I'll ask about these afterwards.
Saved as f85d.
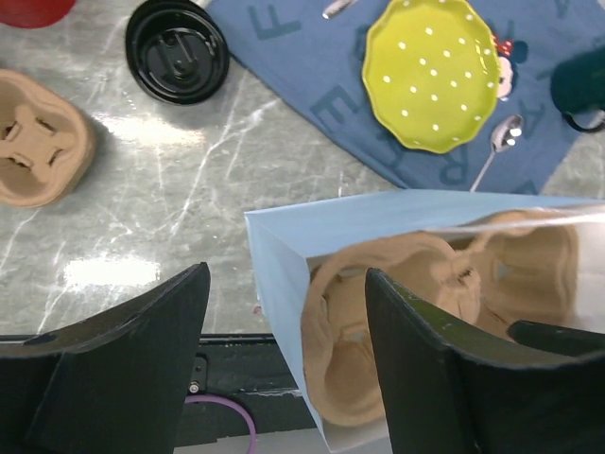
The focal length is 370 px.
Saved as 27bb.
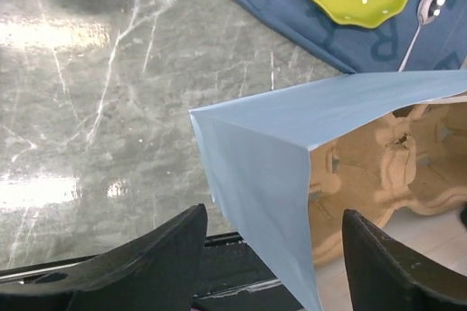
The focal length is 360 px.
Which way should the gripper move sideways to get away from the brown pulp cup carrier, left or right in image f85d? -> Right
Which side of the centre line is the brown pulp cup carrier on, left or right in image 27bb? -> Right
